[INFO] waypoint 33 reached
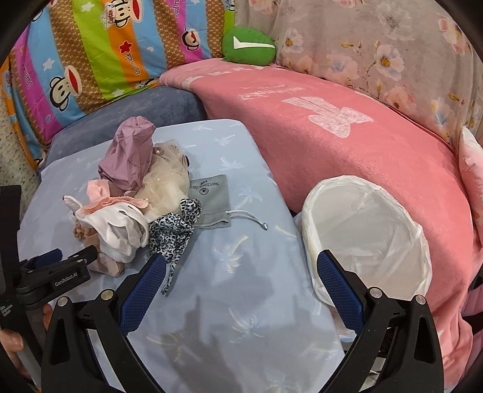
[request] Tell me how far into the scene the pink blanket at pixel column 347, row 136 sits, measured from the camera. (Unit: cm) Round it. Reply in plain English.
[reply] Roughly 35 cm.
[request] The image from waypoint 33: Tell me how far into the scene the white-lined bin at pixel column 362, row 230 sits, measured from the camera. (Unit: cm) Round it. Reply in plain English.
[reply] 35 cm or so.
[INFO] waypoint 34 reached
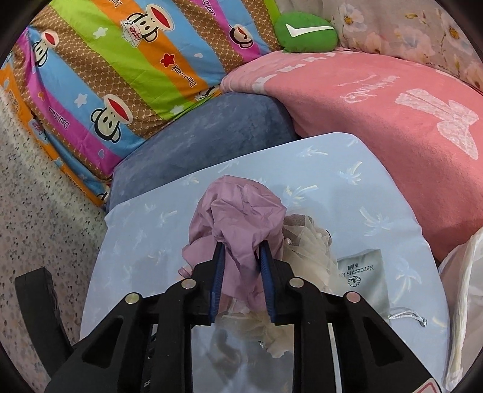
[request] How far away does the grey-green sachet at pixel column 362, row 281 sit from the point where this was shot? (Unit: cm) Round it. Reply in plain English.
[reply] Roughly 15 cm from the viewpoint.
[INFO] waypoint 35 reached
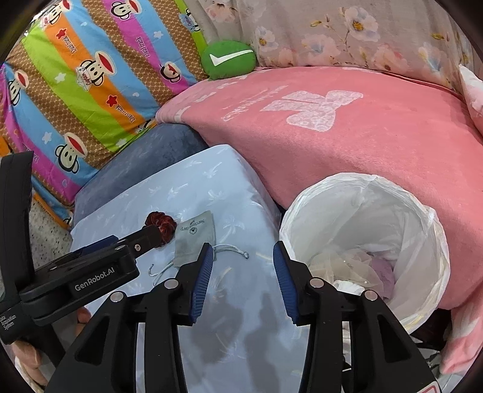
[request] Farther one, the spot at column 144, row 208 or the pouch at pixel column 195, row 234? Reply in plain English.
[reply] The spot at column 144, row 208, by depth.
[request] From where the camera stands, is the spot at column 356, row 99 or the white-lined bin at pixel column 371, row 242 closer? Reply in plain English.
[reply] The white-lined bin at pixel column 371, row 242 is closer to the camera.
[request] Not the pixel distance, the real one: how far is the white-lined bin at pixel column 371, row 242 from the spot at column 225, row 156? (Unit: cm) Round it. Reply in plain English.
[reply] They're about 39 cm apart.
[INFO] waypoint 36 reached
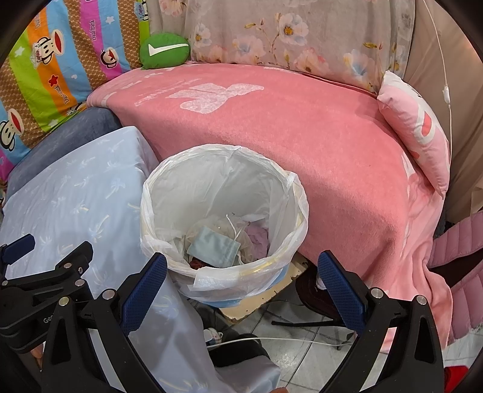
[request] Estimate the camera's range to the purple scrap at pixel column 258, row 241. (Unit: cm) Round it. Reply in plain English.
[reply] Somewhere near 38 cm.
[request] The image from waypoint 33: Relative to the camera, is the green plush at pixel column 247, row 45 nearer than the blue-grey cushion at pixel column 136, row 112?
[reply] no
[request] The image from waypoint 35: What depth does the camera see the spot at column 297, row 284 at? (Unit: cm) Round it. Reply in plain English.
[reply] Around 8 cm.
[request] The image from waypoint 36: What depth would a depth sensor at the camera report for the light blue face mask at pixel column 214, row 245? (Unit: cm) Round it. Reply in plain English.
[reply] Maybe 37 cm.
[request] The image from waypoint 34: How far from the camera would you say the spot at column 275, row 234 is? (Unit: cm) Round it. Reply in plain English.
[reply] Its depth is about 11 cm.
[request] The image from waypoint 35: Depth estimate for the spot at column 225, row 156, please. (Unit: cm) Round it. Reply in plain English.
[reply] Roughly 45 cm.
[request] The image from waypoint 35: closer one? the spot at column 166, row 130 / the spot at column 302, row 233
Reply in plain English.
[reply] The spot at column 302, row 233 is closer.
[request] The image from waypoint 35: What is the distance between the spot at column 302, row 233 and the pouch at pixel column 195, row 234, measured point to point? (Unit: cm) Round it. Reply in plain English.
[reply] Roughly 18 cm.
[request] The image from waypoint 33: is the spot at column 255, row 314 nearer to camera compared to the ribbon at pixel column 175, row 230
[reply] yes
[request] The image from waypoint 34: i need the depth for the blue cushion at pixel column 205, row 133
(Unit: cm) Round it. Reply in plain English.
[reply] Looks like 57 cm.
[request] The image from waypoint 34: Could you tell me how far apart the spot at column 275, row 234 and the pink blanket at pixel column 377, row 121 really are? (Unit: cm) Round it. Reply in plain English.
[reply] Just about 32 cm.
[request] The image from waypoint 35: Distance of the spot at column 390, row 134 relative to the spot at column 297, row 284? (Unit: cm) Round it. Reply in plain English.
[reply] Close to 36 cm.
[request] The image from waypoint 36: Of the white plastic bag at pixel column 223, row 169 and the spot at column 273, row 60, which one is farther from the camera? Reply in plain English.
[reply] My answer is the spot at column 273, row 60.
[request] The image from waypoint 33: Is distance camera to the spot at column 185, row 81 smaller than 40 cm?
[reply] no
